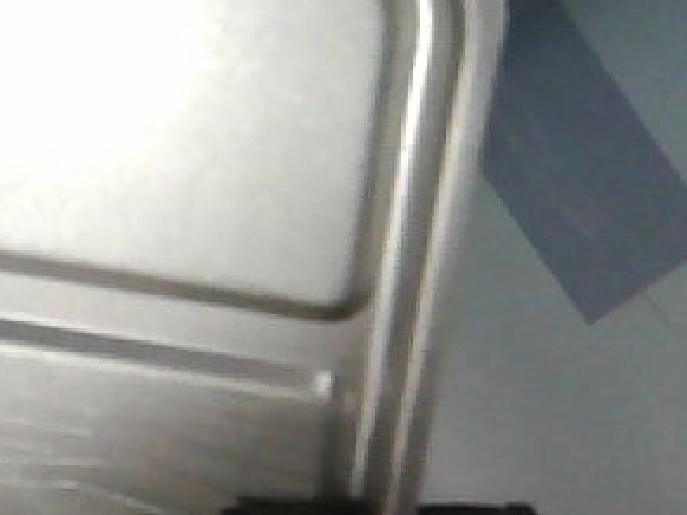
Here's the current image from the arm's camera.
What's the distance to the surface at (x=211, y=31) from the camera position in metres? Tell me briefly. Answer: The camera is 0.107 m from the surface at (x=211, y=31).
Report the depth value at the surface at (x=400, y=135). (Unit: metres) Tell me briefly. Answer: 0.106 m, roughly.
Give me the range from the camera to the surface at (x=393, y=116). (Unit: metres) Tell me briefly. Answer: It's about 0.106 m away.
